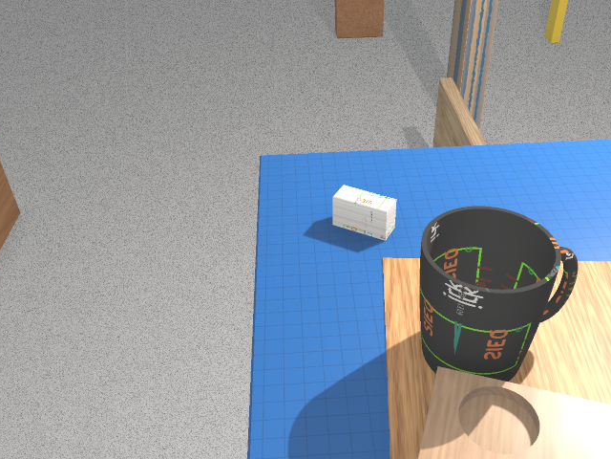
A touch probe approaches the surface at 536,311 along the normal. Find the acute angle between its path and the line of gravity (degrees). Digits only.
86
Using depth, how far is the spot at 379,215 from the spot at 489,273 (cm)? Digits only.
13.0
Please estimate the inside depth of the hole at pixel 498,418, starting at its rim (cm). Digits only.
0.9
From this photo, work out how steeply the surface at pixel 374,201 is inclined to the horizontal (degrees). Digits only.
0
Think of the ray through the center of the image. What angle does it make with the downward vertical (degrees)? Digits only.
52
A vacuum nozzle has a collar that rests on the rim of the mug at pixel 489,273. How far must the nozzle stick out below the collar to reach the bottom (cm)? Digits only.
9.7
